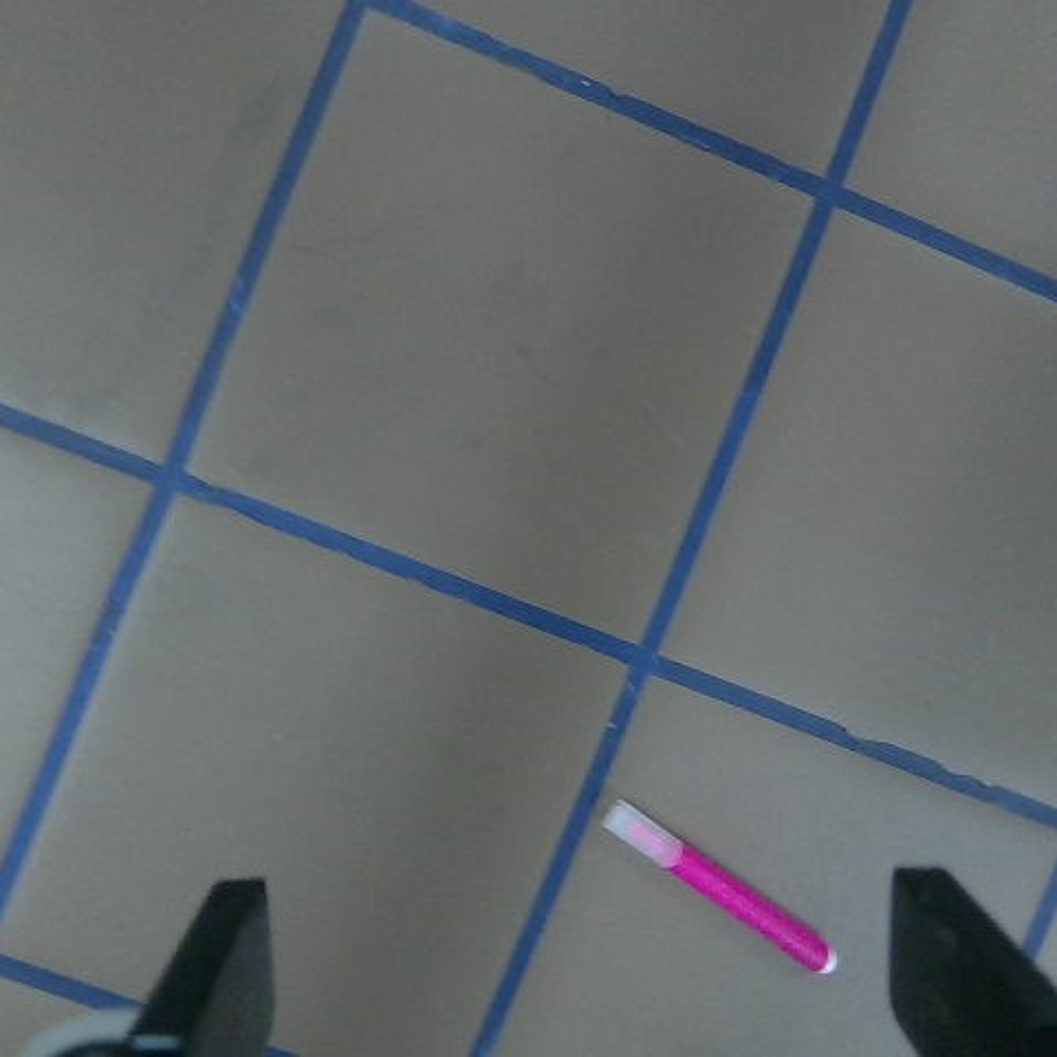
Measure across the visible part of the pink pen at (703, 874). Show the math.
True span ≈ 13.3 cm
Edge pixels: (611, 811), (834, 965)
Apparent span = √((834 − 611)² + (965 − 811)²) = 271 px
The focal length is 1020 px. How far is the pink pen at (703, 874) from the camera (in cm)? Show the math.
Depth = focal length × true span / apparent span = 1020 × 13.3 / 271 = 50.1 cm
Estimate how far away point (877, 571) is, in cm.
49.7
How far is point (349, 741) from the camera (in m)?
0.481
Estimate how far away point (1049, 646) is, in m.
0.505
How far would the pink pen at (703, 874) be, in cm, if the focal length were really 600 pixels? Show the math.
Depth = focal length × true span / apparent span = 600 × 13.3 / 271 = 29.4 cm
